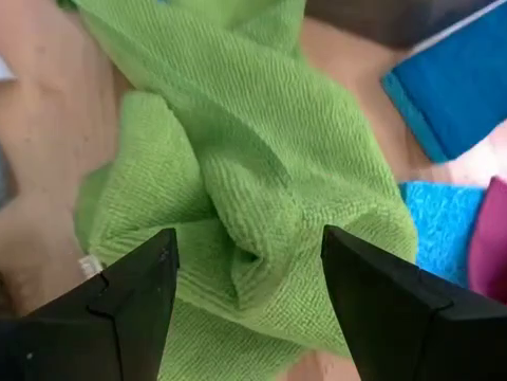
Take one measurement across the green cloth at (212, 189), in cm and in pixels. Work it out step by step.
Physical size ≈ 14.3 cm
Edges: (80, 190), (396, 189)
Size in pixels = √((396 − 80)² + (190 − 189)²) = 316 px
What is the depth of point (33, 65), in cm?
18.3
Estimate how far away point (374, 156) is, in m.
0.145
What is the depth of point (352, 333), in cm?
8.6
